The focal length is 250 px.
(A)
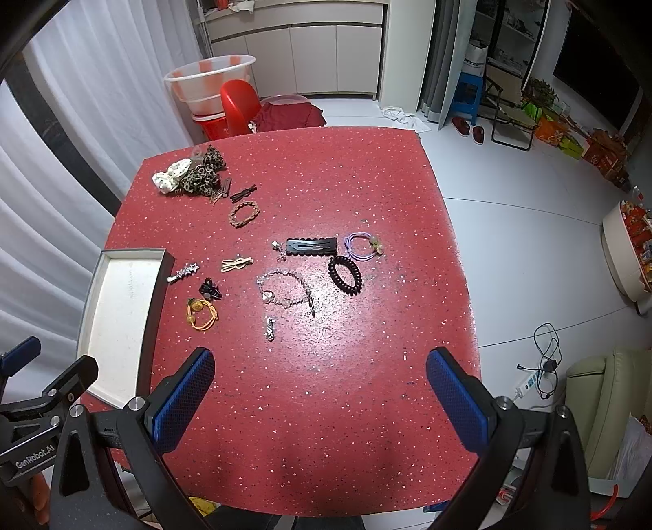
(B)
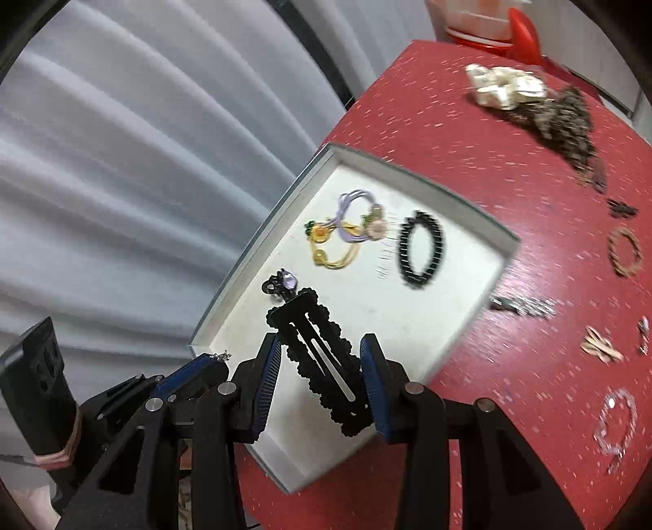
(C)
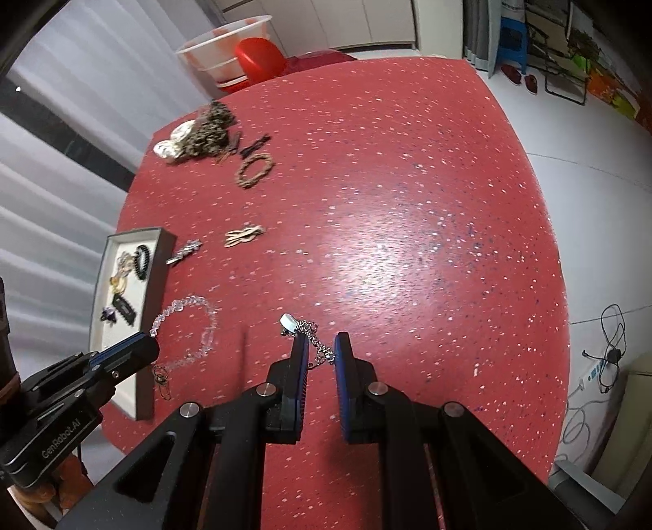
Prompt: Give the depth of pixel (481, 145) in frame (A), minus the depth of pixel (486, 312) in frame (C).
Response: 111.0 cm

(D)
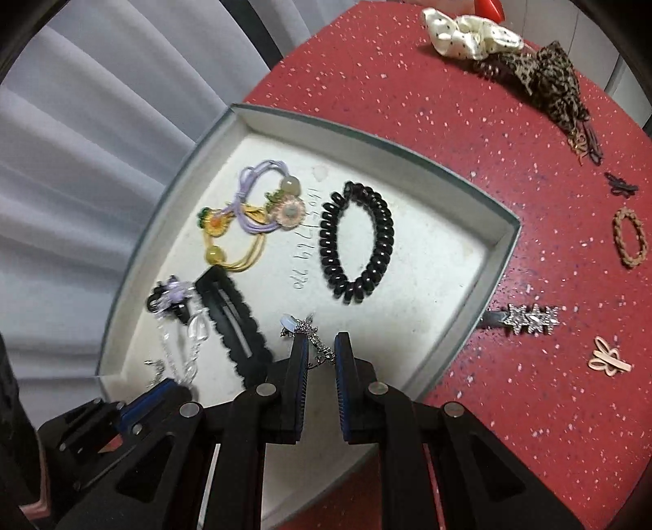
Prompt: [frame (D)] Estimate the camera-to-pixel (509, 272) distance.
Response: 11.1 cm

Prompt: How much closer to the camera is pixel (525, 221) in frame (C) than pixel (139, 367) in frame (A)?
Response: 9.5 cm

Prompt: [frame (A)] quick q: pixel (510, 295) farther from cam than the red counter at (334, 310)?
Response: Yes

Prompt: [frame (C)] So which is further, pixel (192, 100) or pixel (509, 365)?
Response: Pixel (192, 100)

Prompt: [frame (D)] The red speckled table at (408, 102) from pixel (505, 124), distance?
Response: 7.9 cm

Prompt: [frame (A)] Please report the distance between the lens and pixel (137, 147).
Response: 67.7 cm

